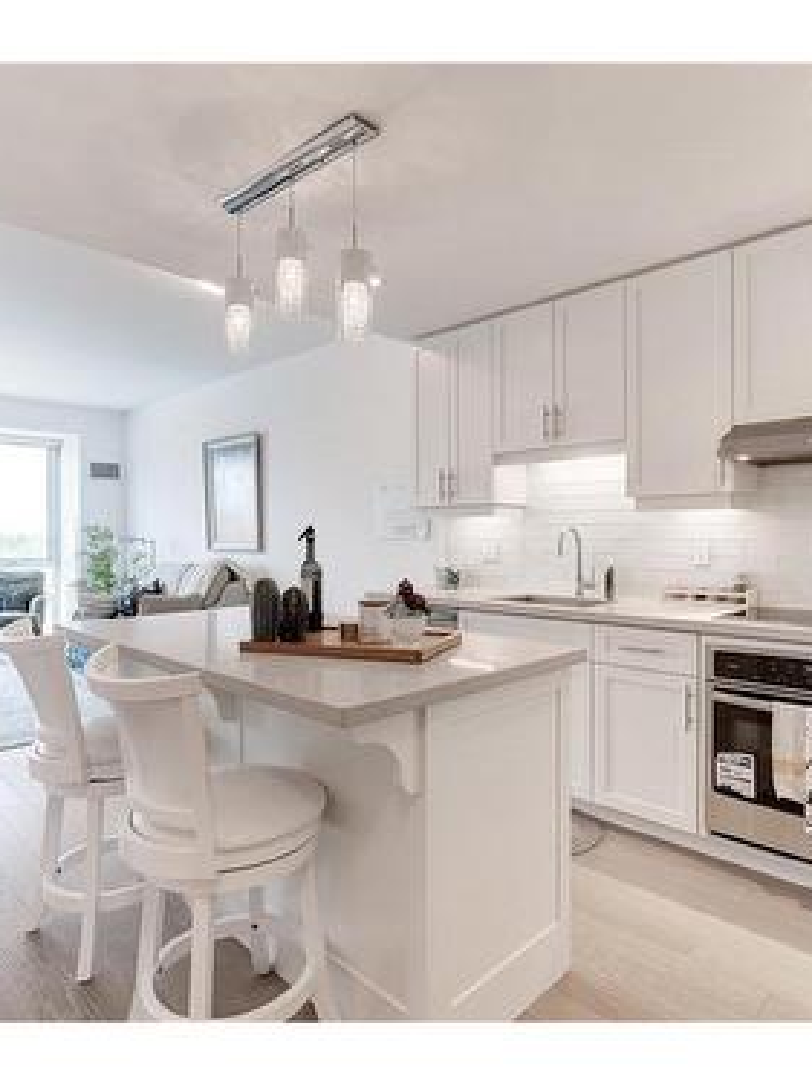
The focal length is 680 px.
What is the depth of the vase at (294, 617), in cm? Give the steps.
Endpoints: (295, 585), (294, 642)
Actual size: about 16.2 cm
Apparent size = sqrt((295 - 294)^2 + (642 - 585)^2) = 57 px
Distance = focal length * actual size / apparent size = 680 * 16.2 / 57 = 193.3 cm
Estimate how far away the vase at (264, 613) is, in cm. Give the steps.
Endpoints: (267, 576), (264, 641)
Actual size: about 18.6 cm
Apparent size = sqrt((267 - 264)^2 + (641 - 576)^2) = 65 px
Distance = focal length * actual size / apparent size = 680 * 18.6 / 65 = 194.6 cm
